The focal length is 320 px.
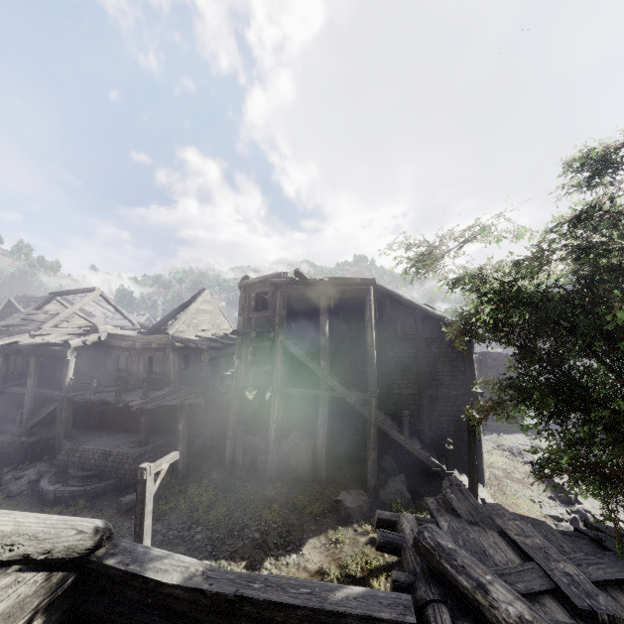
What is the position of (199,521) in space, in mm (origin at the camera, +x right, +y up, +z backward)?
(-4463, -8382, -12630)

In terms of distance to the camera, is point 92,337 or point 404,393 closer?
point 404,393

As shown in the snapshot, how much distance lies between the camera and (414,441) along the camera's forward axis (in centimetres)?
1515

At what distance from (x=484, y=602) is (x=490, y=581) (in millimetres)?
213

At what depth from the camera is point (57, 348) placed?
17451 mm

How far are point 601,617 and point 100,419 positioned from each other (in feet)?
73.0

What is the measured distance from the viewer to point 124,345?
1898 centimetres

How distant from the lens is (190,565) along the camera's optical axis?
3.97m

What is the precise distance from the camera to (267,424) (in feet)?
67.8

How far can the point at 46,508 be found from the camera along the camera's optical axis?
13.3m

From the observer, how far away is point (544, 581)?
394cm

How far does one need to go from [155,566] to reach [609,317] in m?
8.10

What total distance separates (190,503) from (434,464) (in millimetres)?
10738

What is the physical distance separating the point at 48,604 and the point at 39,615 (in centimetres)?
11

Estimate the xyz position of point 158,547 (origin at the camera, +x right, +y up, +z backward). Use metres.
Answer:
(-5.54, -8.52, -11.44)

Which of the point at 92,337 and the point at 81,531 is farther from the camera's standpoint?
the point at 92,337

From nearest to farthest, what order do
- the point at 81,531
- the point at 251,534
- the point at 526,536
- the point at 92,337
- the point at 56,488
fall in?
1. the point at 81,531
2. the point at 526,536
3. the point at 251,534
4. the point at 56,488
5. the point at 92,337

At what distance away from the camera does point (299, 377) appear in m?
17.9

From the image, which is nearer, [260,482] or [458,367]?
[260,482]

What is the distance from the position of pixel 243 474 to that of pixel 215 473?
4.54ft

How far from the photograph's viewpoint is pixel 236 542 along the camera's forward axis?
11629 mm

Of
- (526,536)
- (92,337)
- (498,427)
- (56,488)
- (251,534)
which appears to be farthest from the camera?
(498,427)

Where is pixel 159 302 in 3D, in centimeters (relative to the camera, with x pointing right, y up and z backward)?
(-3054, 178, -6366)
